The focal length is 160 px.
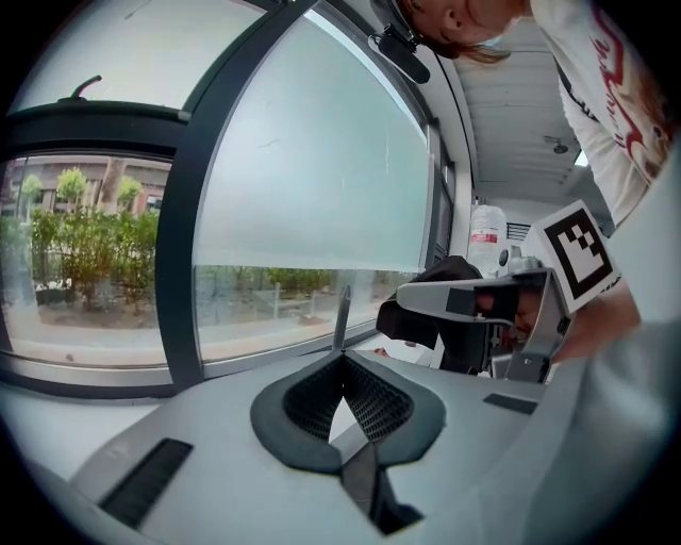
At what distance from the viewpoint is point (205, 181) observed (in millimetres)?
271

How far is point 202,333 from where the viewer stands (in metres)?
0.374

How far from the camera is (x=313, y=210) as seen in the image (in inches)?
22.79

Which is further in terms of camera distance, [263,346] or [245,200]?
[263,346]

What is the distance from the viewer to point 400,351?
2.494 feet

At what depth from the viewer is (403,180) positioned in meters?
1.022

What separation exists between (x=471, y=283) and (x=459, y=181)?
294.4cm

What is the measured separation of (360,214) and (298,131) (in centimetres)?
45.0

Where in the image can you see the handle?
[342,320]

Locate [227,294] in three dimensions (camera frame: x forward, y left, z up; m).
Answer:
(0.422, 0.342, -0.073)

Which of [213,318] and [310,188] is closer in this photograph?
[213,318]

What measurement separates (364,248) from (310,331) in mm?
491

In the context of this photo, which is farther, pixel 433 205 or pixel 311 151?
pixel 433 205

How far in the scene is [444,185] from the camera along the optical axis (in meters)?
1.674

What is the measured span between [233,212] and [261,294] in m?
0.271

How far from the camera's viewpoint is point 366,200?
0.780m

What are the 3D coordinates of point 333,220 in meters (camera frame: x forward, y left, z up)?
(0.656, 0.032, 0.206)

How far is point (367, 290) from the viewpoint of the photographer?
3.118 ft
